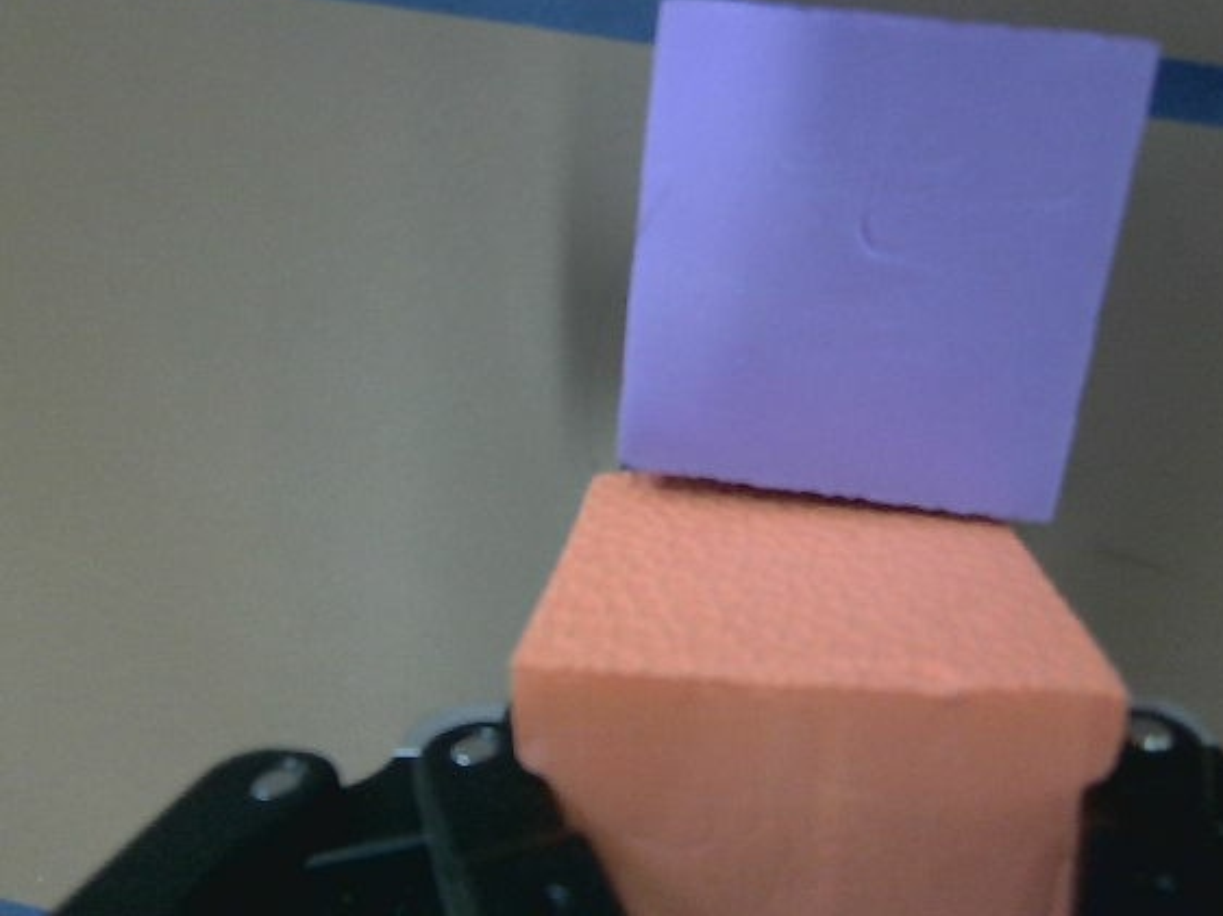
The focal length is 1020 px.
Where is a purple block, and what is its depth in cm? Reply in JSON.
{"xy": [882, 203], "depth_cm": 12.1}
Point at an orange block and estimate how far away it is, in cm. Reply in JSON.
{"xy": [810, 708], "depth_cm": 10.1}
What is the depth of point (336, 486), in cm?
21.6
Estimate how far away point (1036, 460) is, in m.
0.127
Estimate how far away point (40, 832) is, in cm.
25.4
